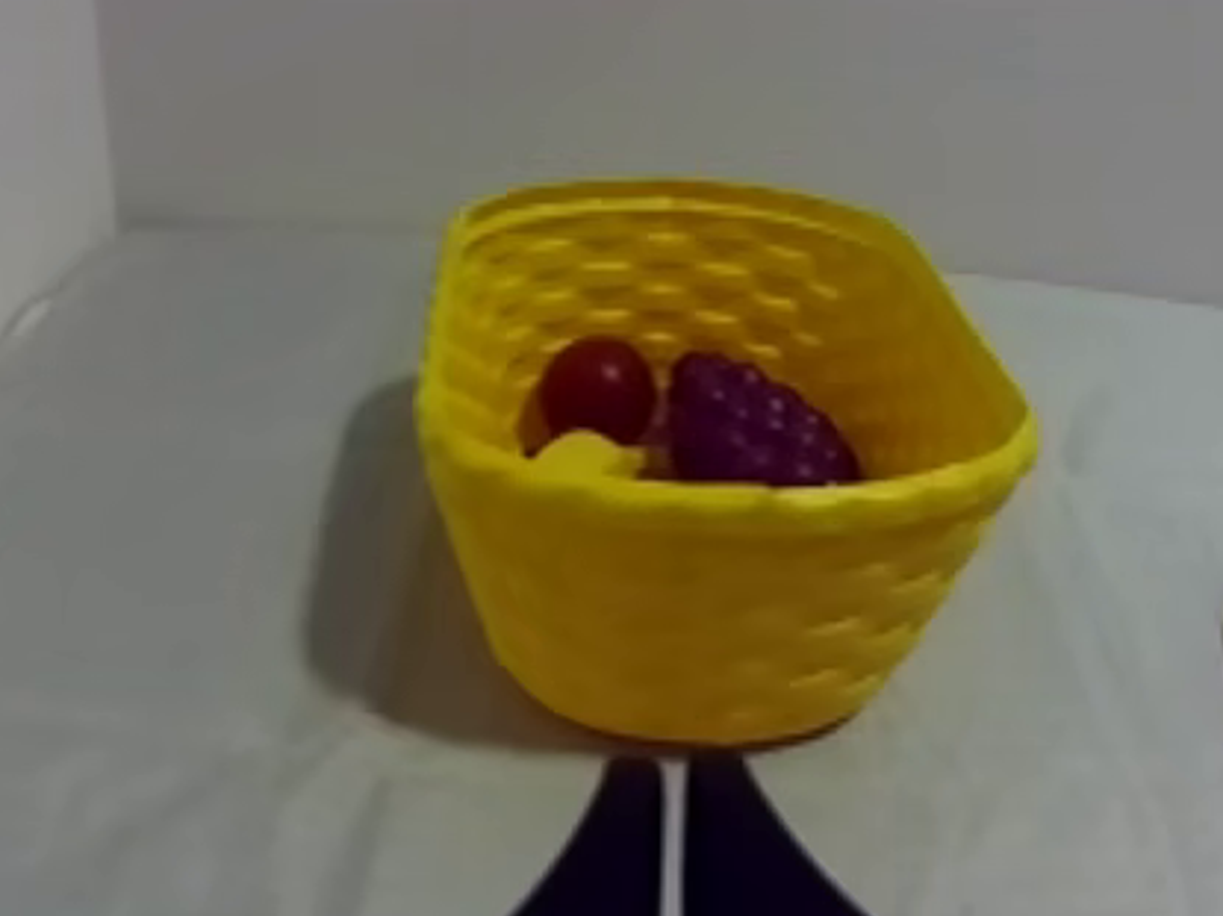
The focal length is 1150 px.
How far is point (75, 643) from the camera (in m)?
0.39
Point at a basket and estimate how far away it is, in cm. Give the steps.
Position in the image: (691, 564)
Opposite edges: (425, 463), (1032, 463)
Apparent size = 1032 - 425 = 607 px
True size ~ 17.6 cm
Distance from the camera = focal length * true size / apparent size = 1150 * 17.6 / 607 = 33.3 cm
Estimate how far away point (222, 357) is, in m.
0.56
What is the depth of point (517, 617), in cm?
34.4
